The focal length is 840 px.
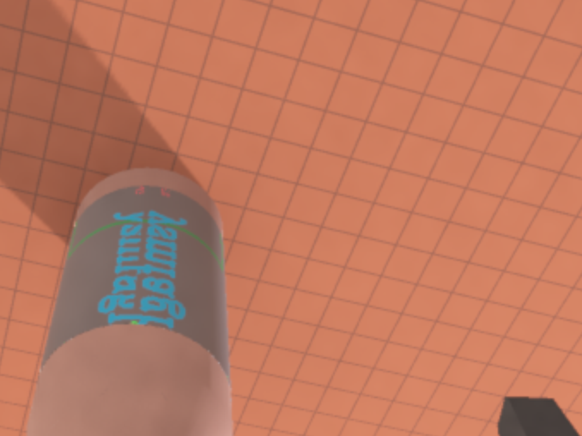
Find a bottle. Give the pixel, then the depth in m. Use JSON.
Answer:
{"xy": [136, 351], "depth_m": 0.245}

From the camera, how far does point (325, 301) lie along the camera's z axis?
1.262 ft

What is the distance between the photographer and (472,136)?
13.65 inches

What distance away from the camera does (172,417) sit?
0.779ft

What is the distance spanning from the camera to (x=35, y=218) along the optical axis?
0.347 meters

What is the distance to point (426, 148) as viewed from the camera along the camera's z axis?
0.348 meters

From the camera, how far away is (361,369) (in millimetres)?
409

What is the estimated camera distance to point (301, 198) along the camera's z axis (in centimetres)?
35.4

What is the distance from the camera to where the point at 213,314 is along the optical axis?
0.283 m

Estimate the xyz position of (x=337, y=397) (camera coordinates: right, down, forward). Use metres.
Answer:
(0.022, 0.088, 0.417)
